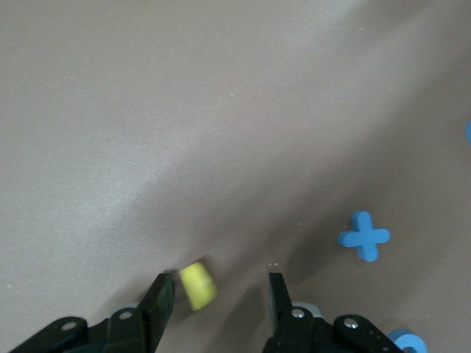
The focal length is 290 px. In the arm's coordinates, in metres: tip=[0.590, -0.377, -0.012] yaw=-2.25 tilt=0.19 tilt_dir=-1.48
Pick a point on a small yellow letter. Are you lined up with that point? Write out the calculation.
Small yellow letter: at (197, 284)
Spot straight below the gripper: (219, 287)
Offset right in the image ≈ -0.012 m
Offset up in the image ≈ 0.006 m
Image right, in the arm's axes = (cos(yaw), sin(yaw)) = (cos(-2.25), sin(-2.25)) = (-0.628, -0.778)
Image up, in the arm's axes = (-sin(yaw), cos(yaw)) = (0.778, -0.628)
Move = offset right × image right + offset up × image up = -0.012 × (-0.628, -0.778) + 0.006 × (0.778, -0.628) = (0.012, 0.006) m
Target = tip + move = (0.590, -0.377) + (0.012, 0.006) = (0.602, -0.371) m
Length of the move = √(0.012² + 0.006²) = 0.013 m
Lined up (within 0.02 m)? 0.013 < 0.02, so yes
